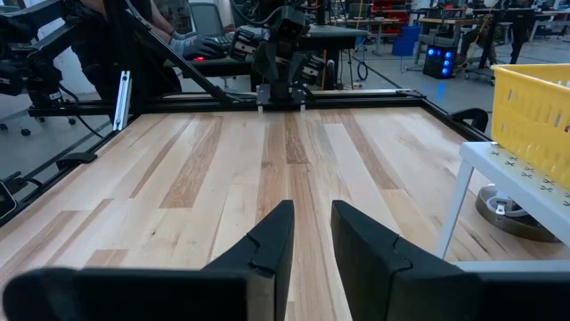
tool tip to the yellow bin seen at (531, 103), distance please
Answer: 181 millimeters
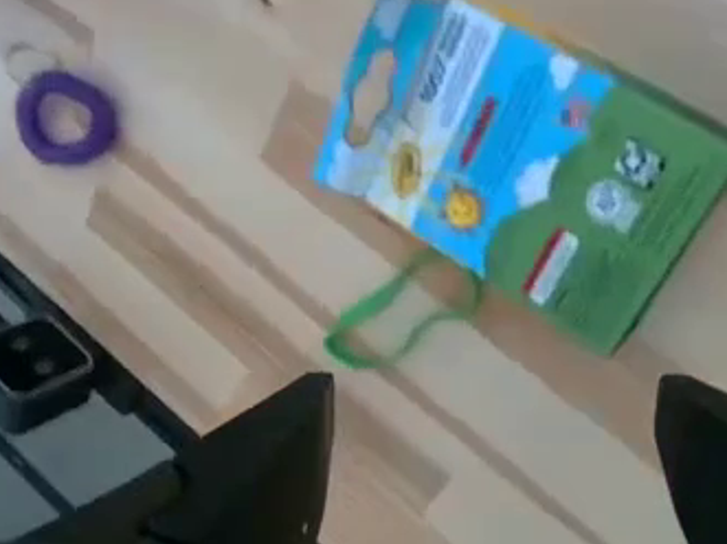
tool tip to the box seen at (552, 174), distance please
Answer: 112 millimeters
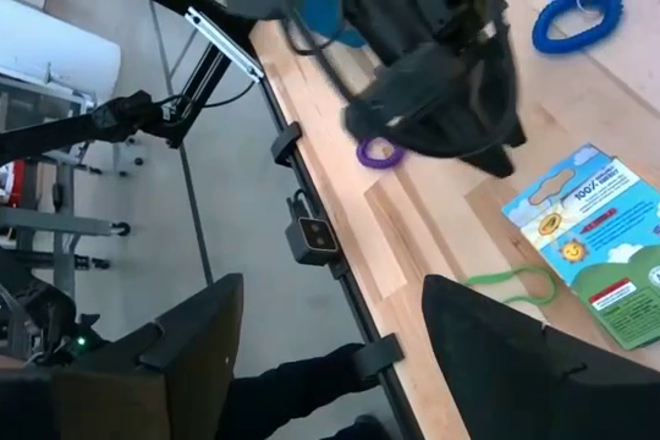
tool tip to the box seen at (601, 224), distance please
Answer: 227 millimeters
